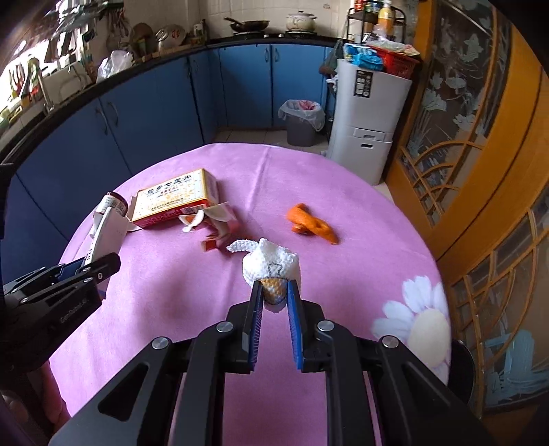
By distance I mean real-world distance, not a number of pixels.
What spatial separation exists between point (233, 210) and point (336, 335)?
202 millimetres

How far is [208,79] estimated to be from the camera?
1130 millimetres

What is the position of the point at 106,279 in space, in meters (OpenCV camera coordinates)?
(-0.151, 0.042, 0.140)

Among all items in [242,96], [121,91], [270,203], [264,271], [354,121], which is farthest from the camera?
[242,96]

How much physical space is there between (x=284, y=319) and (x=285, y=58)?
1540mm

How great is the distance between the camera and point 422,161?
77.4 centimetres

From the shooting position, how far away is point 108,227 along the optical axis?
14.7 cm

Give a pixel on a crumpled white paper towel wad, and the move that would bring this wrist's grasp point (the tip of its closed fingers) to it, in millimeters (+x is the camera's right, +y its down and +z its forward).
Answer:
(271, 264), offset (-3, -18, -7)

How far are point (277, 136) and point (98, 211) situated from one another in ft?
4.96

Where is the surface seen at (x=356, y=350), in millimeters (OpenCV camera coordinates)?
(28, 40, 60)

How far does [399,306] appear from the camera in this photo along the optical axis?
0.17 metres

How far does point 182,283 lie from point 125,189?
0.23 meters

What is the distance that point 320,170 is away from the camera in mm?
284

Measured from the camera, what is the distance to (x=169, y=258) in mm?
210

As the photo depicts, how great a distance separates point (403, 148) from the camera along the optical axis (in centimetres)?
92.5

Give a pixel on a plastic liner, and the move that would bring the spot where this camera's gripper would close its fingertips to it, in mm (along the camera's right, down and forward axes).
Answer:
[302,120], offset (178, -778, 1106)

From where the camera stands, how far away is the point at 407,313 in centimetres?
16.4

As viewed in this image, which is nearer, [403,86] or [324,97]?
[403,86]

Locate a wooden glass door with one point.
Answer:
[480, 137]

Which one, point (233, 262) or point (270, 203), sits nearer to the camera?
point (233, 262)
